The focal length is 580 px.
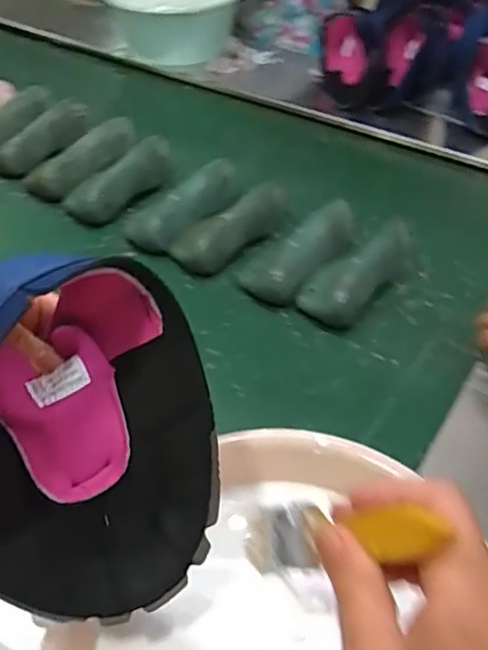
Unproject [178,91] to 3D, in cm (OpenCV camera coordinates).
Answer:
(-15.0, -52.7, 135.7)

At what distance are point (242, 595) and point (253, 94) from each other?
45.38 inches

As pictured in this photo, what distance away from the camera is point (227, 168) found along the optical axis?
0.97m

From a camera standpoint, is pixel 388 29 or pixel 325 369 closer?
pixel 325 369

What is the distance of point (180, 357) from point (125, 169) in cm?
73.2

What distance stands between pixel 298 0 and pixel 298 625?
1.52 metres

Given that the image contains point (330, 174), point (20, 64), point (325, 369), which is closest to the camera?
point (325, 369)

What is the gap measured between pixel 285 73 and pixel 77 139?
541 mm

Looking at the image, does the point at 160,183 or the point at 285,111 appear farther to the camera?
the point at 285,111

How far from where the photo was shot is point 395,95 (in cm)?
124.8

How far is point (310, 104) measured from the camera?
129.4 cm

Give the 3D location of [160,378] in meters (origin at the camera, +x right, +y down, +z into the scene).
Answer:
(-0.052, 0.033, 0.355)

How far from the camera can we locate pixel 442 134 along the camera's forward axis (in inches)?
48.30

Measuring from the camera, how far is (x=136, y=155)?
39.37 inches

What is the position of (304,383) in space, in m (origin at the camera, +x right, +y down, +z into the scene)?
(0.076, 0.074, 0.720)

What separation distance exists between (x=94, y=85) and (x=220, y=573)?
1252mm

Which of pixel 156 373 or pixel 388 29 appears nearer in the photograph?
pixel 156 373

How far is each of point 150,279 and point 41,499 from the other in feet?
0.48

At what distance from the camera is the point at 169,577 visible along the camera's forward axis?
347 millimetres

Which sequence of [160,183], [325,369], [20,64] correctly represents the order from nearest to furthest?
[325,369]
[160,183]
[20,64]

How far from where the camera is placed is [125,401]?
1.170ft

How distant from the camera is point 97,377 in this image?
0.34m

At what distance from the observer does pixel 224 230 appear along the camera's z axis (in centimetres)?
86.3
